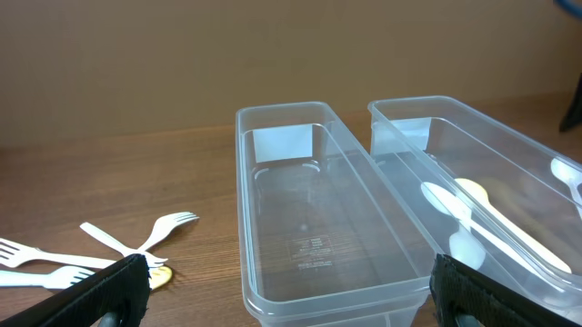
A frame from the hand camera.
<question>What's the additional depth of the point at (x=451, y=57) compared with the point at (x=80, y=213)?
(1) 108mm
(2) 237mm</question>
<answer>2</answer>
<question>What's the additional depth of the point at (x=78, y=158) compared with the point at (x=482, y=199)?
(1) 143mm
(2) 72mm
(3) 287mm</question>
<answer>1</answer>
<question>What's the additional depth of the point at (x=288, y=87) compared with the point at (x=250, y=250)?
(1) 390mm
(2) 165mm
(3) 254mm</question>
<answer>1</answer>
